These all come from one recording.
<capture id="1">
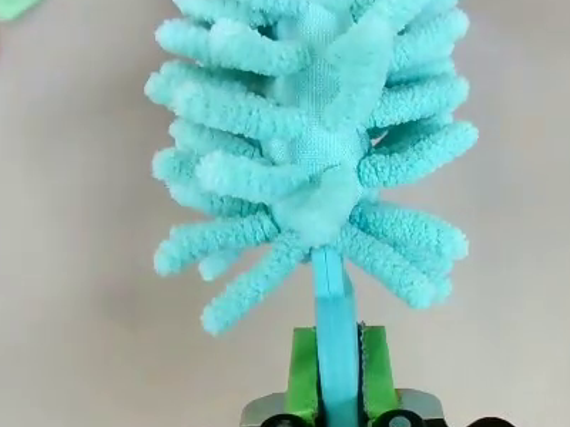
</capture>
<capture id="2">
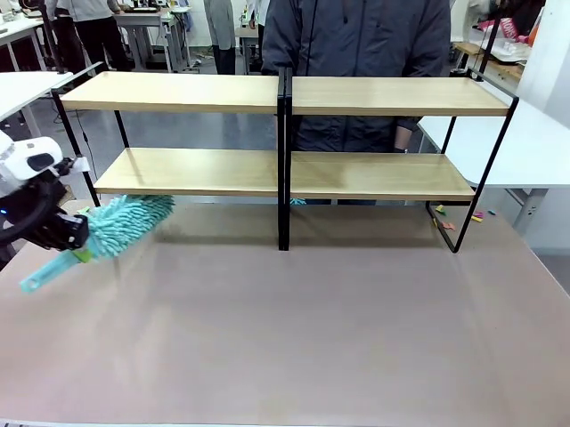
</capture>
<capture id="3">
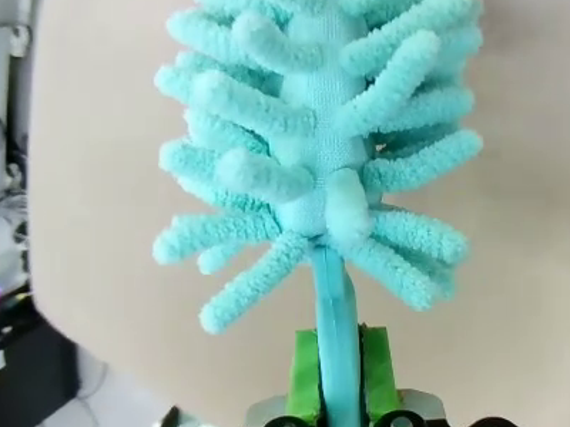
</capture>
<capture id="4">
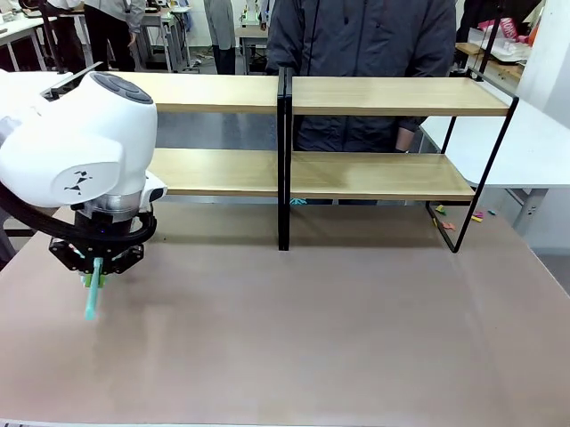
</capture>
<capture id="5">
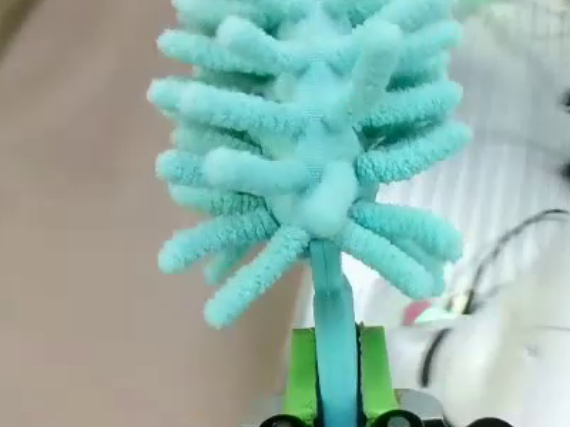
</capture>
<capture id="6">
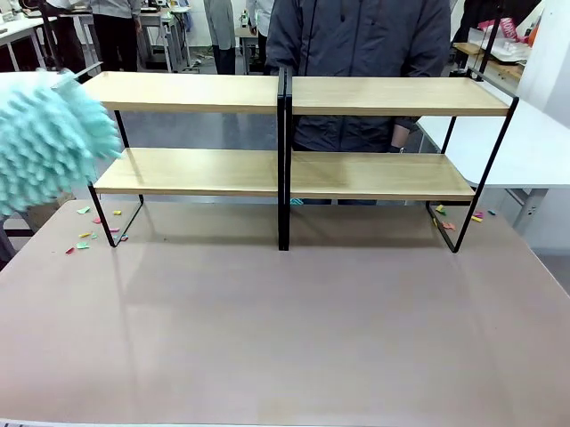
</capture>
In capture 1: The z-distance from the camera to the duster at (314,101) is 10.5 cm.
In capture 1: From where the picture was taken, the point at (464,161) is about 25.4 cm away.
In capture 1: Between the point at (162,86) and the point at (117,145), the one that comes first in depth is the point at (162,86).
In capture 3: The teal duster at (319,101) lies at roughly 10.7 cm from the camera.
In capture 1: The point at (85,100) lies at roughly 22.6 cm from the camera.
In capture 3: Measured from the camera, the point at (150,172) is 30.2 cm away.
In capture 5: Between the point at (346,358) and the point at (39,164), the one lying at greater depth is the point at (39,164).
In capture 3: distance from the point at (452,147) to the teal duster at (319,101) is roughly 3.5 cm
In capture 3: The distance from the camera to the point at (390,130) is 11.4 cm.
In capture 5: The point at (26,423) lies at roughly 41.0 cm from the camera.
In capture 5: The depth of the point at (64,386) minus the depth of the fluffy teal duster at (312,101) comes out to 32.3 cm.
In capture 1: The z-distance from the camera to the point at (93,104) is 22.7 cm.
